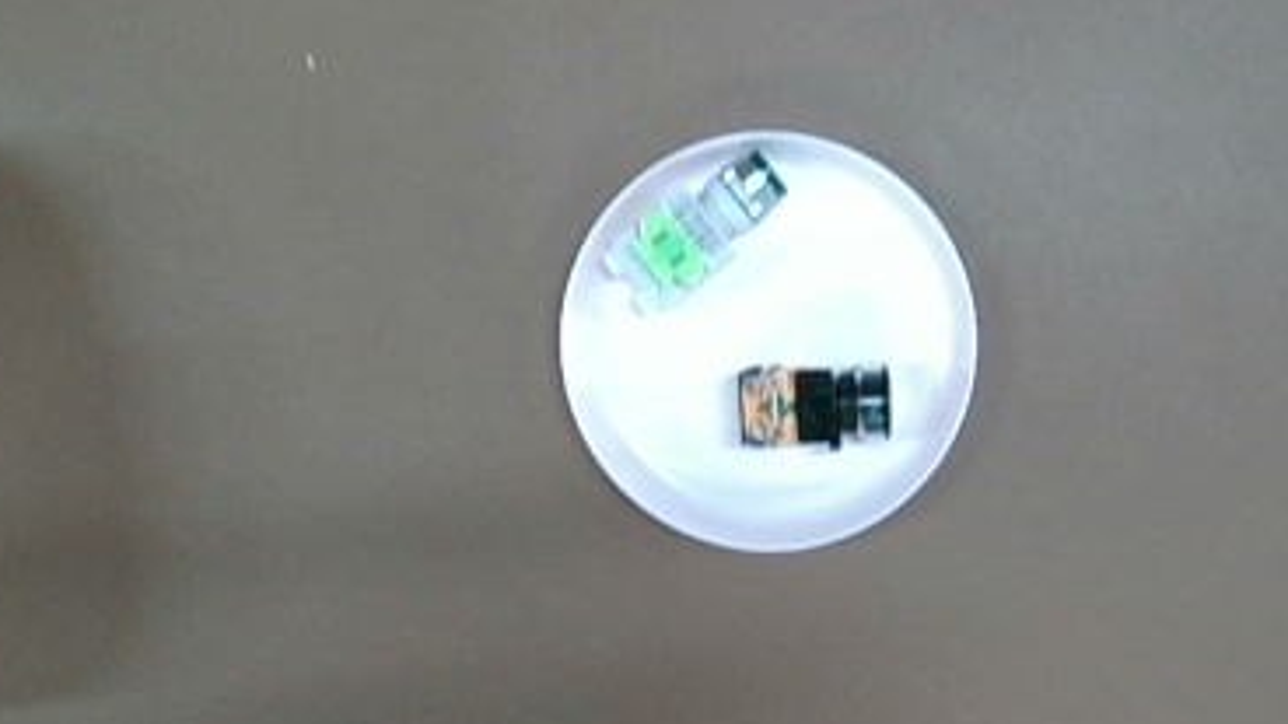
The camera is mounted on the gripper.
**Question:** How far into the scene is the small white plate located at <848, 278>, counting from the camera? (in m)
**Answer:** approximately 0.61 m

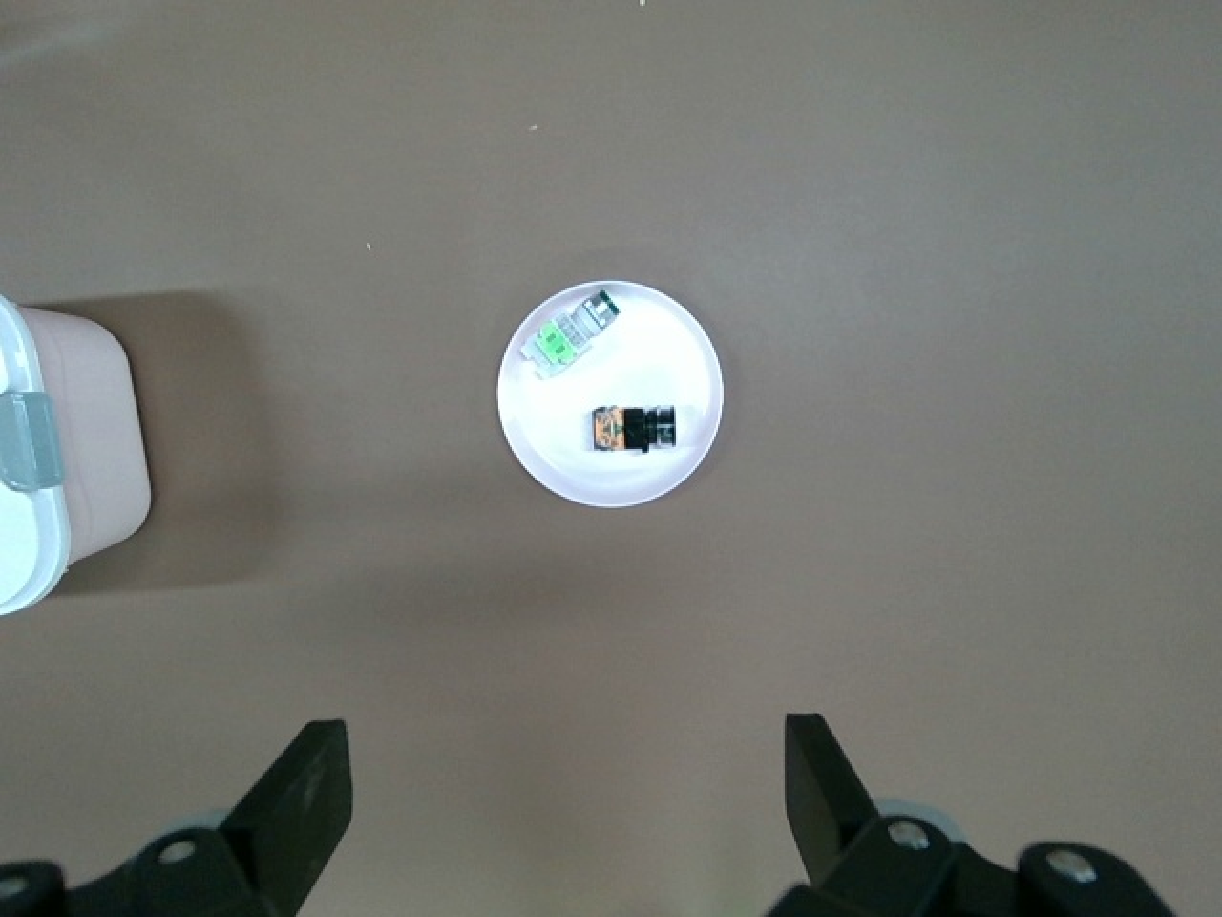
**Question:** How far into the scene is the small white plate located at <655, 358>, counting from the camera? (in m)
**Answer:** approximately 0.61 m

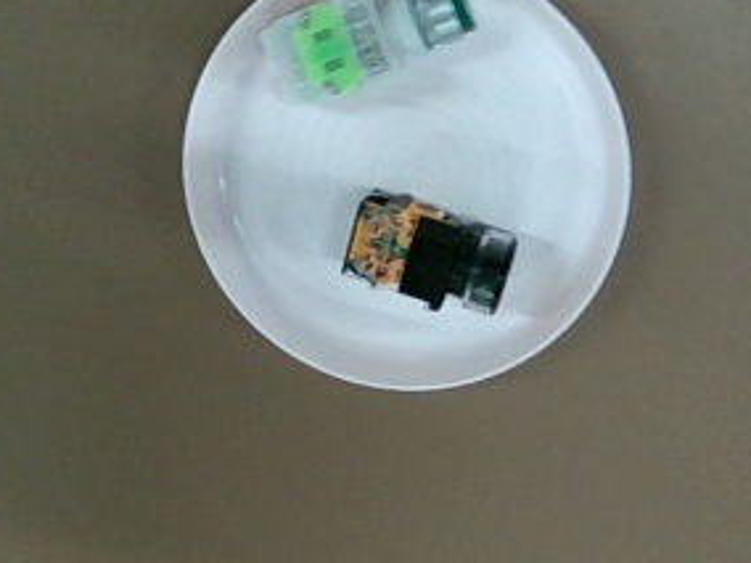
**Question:** How far into the scene is the small white plate located at <501, 125>, counting from the camera? (in m)
**Answer:** approximately 0.42 m

